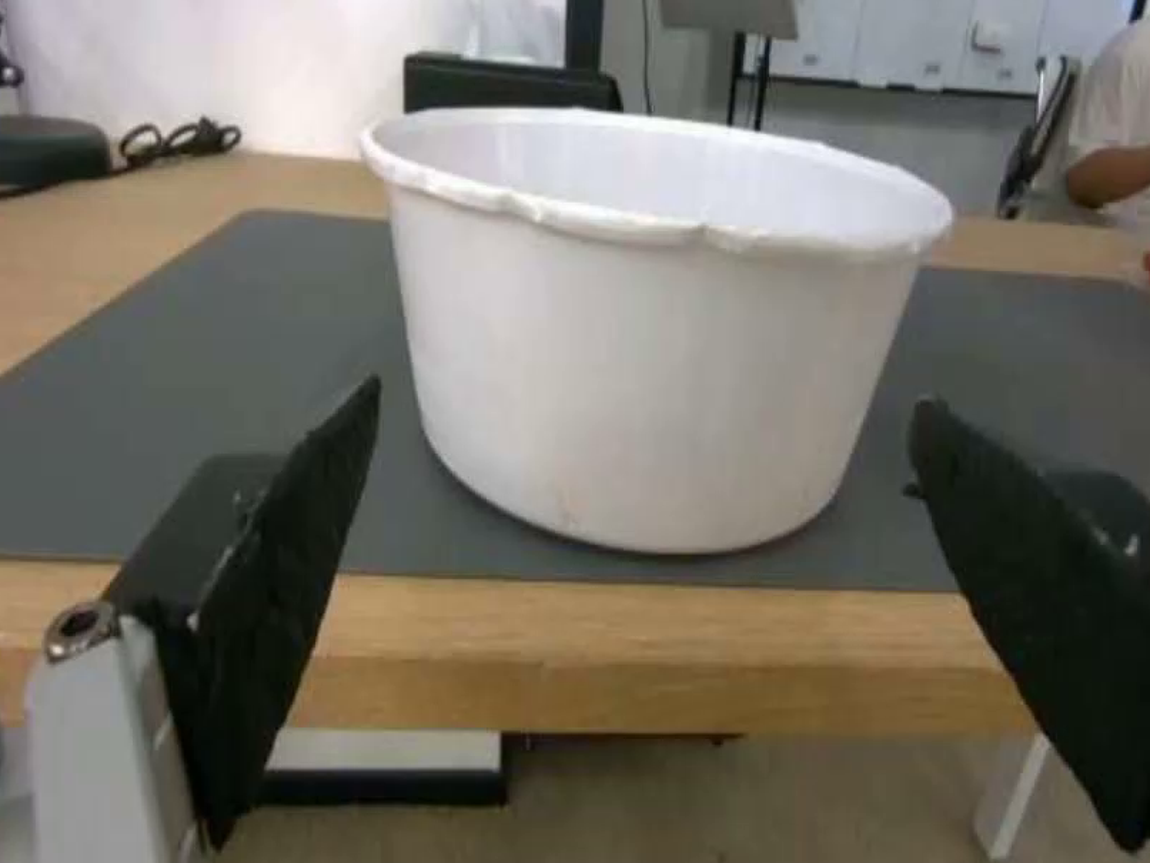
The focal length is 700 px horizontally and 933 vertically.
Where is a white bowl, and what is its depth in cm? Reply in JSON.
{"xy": [654, 334], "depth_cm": 20.2}
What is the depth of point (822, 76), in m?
2.78
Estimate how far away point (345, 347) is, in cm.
36.5
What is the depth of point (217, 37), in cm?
74.7
